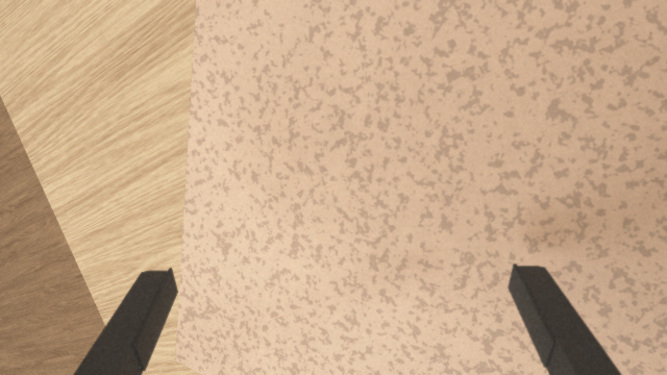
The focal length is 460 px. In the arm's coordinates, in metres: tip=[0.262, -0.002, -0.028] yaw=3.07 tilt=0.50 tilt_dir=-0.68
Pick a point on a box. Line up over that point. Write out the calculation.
Box: at (421, 183)
Spot straight below the gripper: (384, 234)
Error right in the picture ≈ 0.011 m
Error up in the picture ≈ 0.016 m
Picture right, in the arm's axes = (cos(yaw), sin(yaw)) = (cos(3.07), sin(3.07)) = (-0.997, 0.072)
Picture up, in the arm's axes = (-sin(yaw), cos(yaw)) = (-0.072, -0.997)
Move = error right × picture right + error up × picture up = 0.011 × (-0.997, 0.072) + 0.016 × (-0.072, -0.997) = (-0.012, -0.015) m
Target = tip + move = (0.262, -0.002) + (-0.012, -0.015) = (0.250, -0.017) m
Distance to move = √((-0.012)² + (-0.015)²) = 0.019 m
Already lined up (within 0.02 m)? 0.019 < 0.02, so yes
